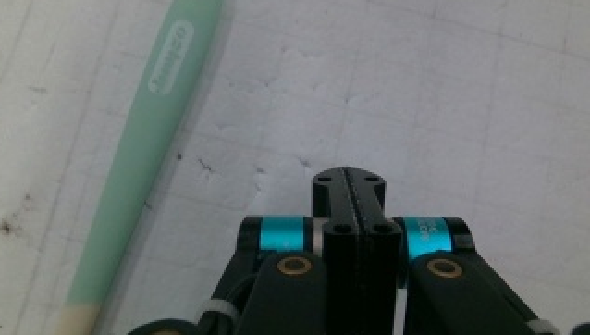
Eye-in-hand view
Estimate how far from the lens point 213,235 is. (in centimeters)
12.1cm.
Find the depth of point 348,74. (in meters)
0.132m.
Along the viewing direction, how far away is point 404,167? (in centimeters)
12.8cm.
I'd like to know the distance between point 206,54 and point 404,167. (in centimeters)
7.3cm.
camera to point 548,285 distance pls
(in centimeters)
12.5cm.
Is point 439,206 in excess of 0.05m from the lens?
Yes.
